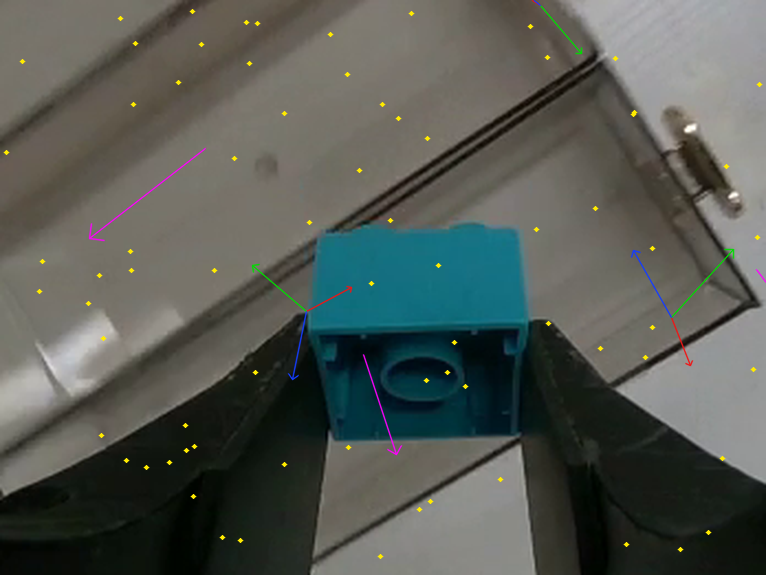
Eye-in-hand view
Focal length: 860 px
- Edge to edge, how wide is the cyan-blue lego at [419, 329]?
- 32 millimeters
